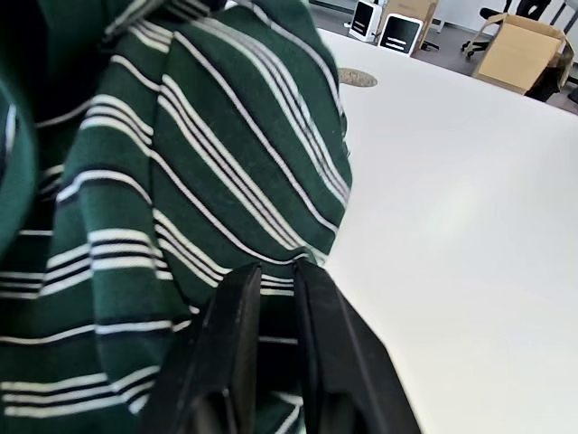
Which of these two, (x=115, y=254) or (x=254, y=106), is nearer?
(x=115, y=254)

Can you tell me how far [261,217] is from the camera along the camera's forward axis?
114 mm

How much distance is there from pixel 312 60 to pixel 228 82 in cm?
3.9

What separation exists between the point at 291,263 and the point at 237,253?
0.023 metres

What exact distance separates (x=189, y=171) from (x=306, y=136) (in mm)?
53

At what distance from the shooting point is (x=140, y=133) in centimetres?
9.1

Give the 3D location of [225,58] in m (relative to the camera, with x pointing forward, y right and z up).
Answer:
(0.101, -0.023, 0.065)

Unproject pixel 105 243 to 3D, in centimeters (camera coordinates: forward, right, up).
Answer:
(8.1, -5.4, -0.3)

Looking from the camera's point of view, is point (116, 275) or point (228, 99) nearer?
point (116, 275)

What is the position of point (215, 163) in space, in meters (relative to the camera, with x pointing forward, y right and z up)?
(0.107, -0.028, 0.028)

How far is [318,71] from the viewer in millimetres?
119

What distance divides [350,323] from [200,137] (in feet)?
0.276

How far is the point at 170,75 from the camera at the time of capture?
95mm

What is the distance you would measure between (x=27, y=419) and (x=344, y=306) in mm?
107

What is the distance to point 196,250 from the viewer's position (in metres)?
0.100

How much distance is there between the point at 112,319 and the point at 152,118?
0.066 m

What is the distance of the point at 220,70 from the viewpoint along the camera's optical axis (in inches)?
3.99

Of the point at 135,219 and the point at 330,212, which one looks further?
the point at 330,212

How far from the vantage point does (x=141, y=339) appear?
7.4 cm

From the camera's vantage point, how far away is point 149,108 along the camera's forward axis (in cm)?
9.3

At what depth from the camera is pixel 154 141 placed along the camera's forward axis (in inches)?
3.77
